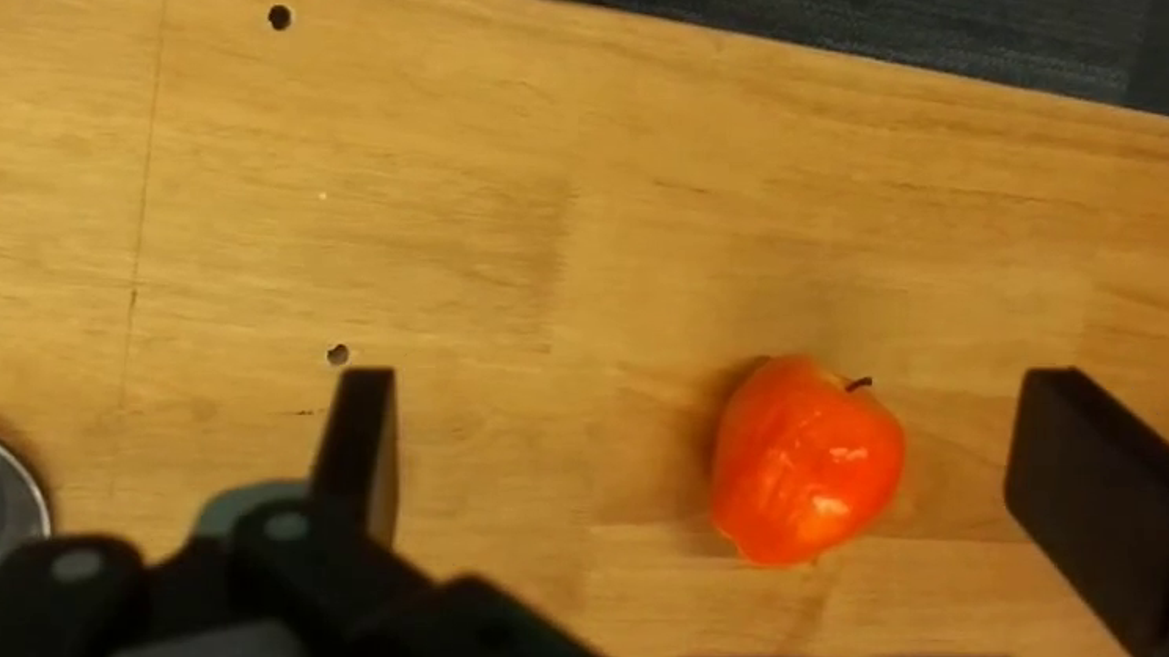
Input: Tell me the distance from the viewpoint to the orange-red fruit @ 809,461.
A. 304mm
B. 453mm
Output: B. 453mm
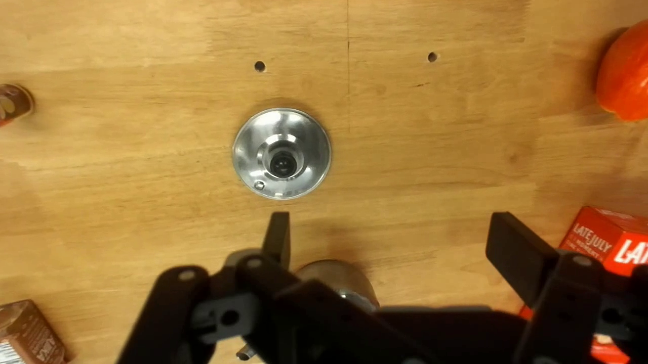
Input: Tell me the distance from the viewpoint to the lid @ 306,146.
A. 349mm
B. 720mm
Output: A. 349mm
